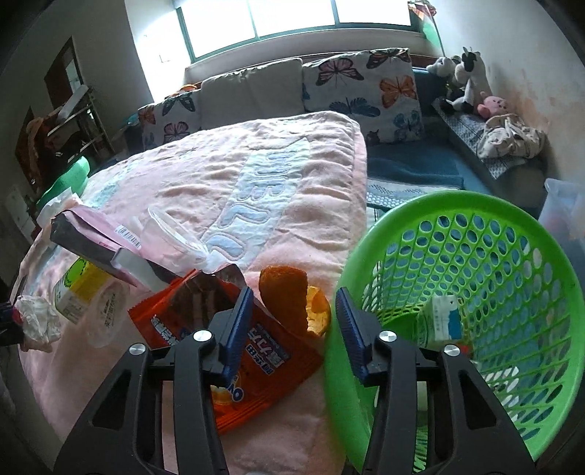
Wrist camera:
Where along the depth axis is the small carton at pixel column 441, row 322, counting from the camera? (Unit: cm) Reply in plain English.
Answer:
Close to 22.3 cm.
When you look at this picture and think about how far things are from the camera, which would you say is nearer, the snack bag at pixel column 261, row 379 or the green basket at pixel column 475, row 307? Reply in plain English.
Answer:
the snack bag
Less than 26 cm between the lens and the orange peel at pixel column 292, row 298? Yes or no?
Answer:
yes
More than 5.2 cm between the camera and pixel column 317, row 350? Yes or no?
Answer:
yes
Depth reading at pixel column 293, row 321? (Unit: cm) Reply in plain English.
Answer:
Its depth is about 11.7 cm.
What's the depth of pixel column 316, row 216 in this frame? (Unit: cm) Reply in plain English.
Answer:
20.4 cm, roughly.
